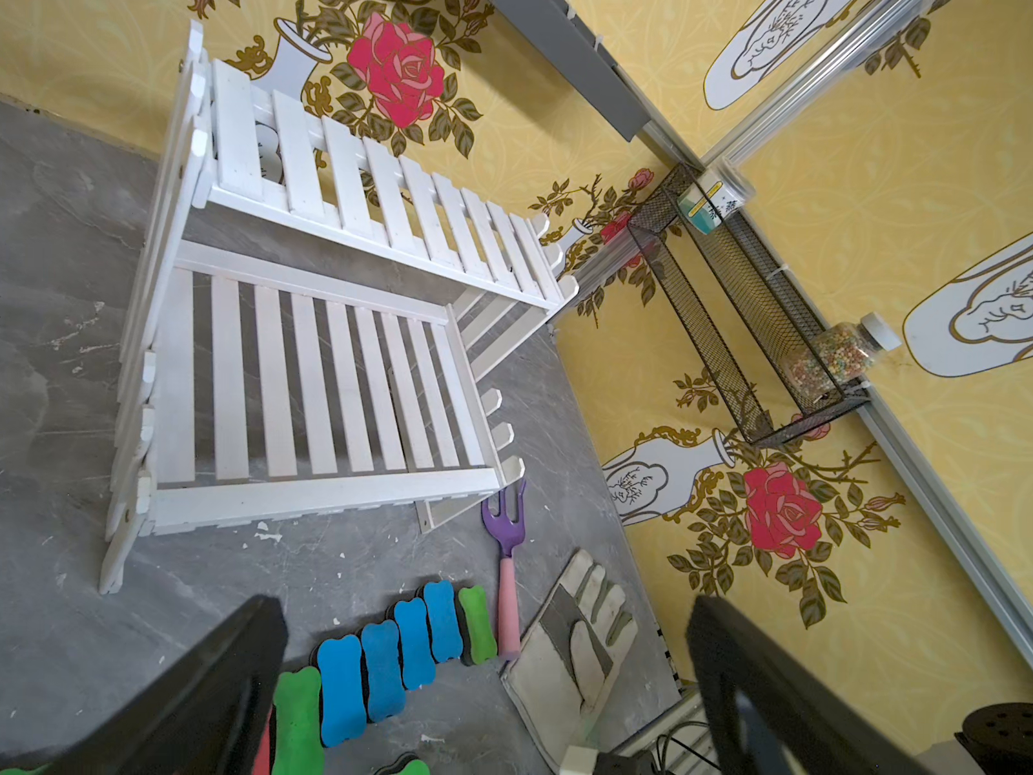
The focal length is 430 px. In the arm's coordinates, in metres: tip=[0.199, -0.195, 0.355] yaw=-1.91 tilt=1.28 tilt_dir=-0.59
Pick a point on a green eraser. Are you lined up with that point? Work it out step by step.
Green eraser: at (479, 636)
Where the gripper would land if lowered vertically: (166, 731)
Offset right in the picture ≈ 0.262 m
Offset up in the picture ≈ 0.085 m
Picture right, in the arm's axes = (cos(yaw), sin(yaw)) = (cos(-1.91), sin(-1.91)) = (-0.333, -0.943)
Picture up, in the arm's axes = (-sin(yaw), cos(yaw)) = (0.943, -0.333)
Move = offset right × picture right + offset up × picture up = 0.262 × (-0.333, -0.943) + 0.085 × (0.943, -0.333) = (-0.007, -0.275) m
Target = tip + move = (0.199, -0.195) + (-0.007, -0.275) = (0.192, -0.470) m
Length of the move = √((-0.007)² + (-0.275)²) = 0.275 m
Lined up (within 0.02 m)? 0.275 ≥ 0.02, so no
